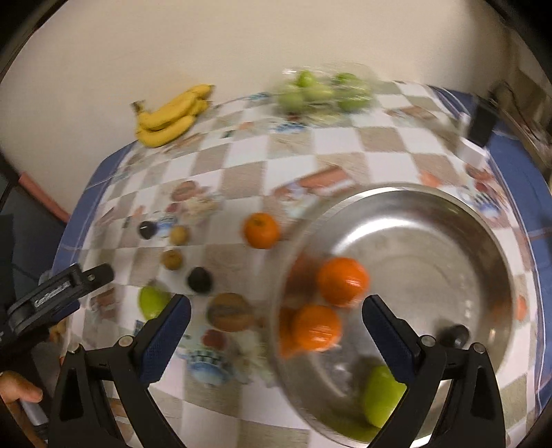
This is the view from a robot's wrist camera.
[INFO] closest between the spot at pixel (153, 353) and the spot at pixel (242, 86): The spot at pixel (153, 353).
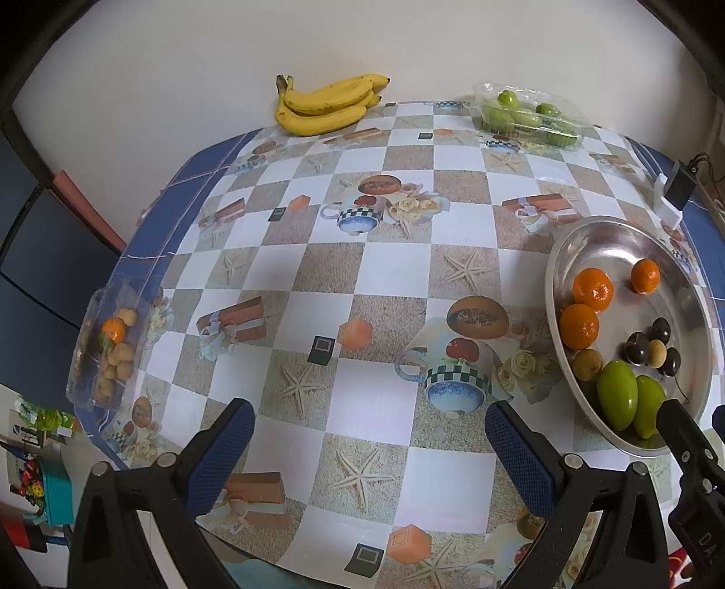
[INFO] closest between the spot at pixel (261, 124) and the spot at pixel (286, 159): The spot at pixel (286, 159).
